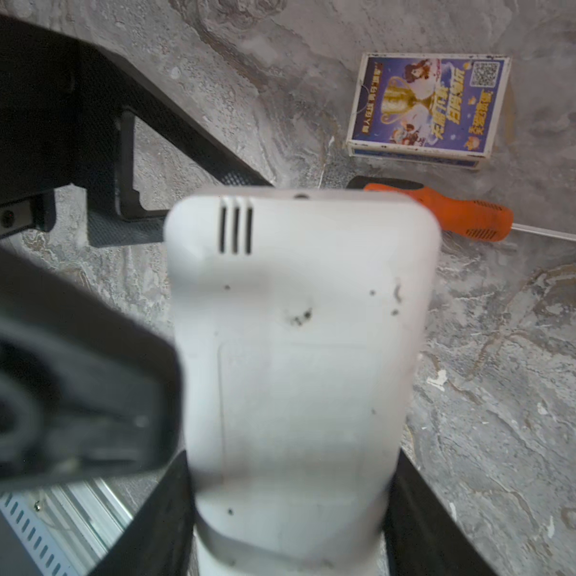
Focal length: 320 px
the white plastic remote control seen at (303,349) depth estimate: 64 millimetres
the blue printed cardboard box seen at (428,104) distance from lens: 207 millimetres
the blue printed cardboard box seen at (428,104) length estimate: 89 millimetres
